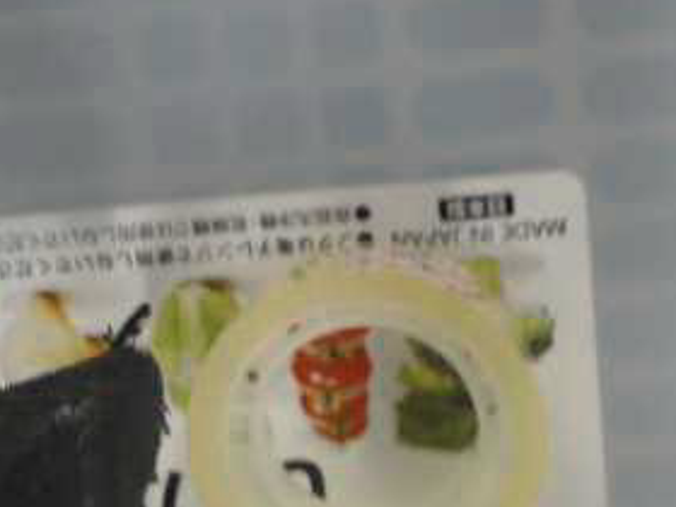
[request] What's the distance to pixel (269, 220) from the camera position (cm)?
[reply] 18.7 cm.
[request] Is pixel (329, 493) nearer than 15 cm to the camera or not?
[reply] No.
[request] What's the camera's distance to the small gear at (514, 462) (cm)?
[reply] This photo doesn't show any small gear.
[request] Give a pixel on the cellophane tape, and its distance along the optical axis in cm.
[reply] (368, 440), 19.0 cm
